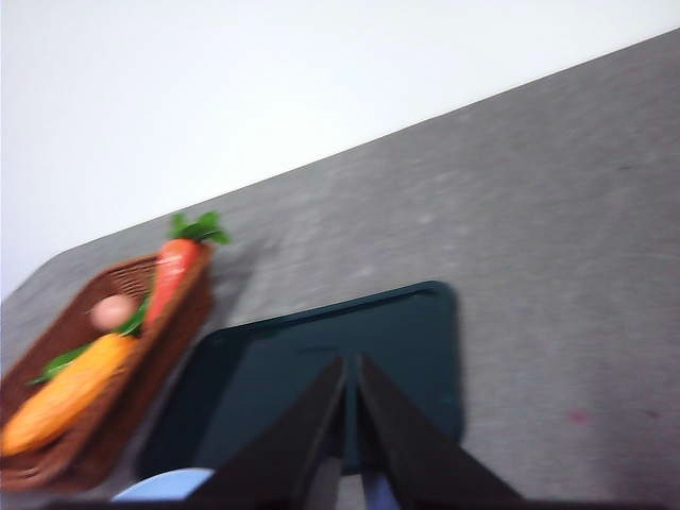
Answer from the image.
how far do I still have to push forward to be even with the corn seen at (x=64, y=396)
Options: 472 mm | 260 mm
260 mm
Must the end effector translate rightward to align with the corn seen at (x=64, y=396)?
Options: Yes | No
No
